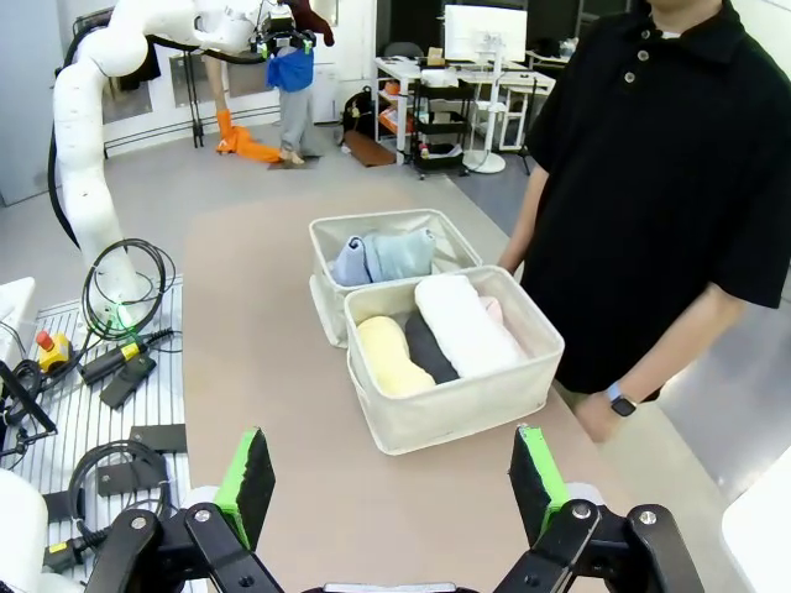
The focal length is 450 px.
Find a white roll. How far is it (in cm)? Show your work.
Location: (461, 324)
Opposite edges: (439, 345), (485, 310)
Size in the image = √((485 - 439)² + (345 - 310)²) = 58 px
Physical size ≈ 9.1 cm
Distance = focal length × physical size / size in the image = 450 × 9.1 / 58 = 70.6 cm
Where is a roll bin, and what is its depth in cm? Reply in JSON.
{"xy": [459, 414], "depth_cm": 60.4}
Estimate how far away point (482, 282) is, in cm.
76.0
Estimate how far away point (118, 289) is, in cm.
93.0
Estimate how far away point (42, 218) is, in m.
2.887
